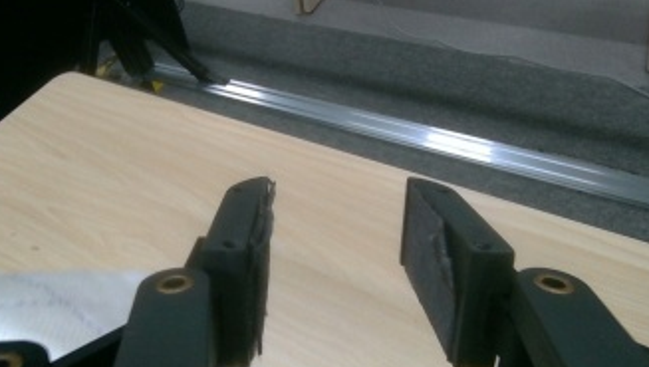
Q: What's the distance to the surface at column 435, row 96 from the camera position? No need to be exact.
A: 4ft.
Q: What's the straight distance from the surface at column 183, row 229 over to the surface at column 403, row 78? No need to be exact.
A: 4ft.
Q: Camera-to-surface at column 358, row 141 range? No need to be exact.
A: 4ft.
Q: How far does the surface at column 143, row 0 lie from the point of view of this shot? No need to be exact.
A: 4ft.
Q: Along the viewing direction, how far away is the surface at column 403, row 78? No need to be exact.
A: 5ft.
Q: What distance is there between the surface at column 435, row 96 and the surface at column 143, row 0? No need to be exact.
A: 3ft.
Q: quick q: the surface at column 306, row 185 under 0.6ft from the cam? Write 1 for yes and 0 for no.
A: 0
